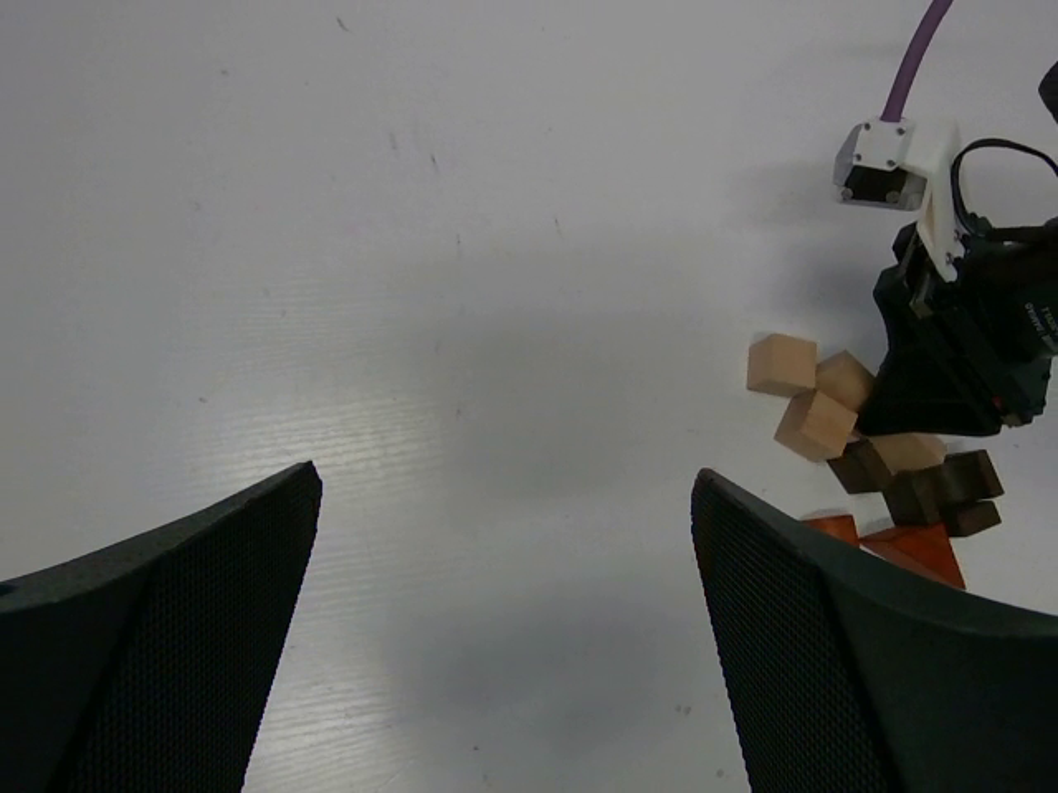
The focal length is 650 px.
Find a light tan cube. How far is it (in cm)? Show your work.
Location: (843, 379)
Opposite edges: (821, 363), (869, 394)
Span in the image = sqrt((869 - 821)**2 + (394 - 363)**2) = 57 px
Real span ~ 3.2 cm
Distance = focal length * real span / span in the image = 650 * 3.2 / 57 = 36.5 cm
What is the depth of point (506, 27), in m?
0.431
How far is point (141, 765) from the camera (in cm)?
8.3
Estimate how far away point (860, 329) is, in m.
0.430
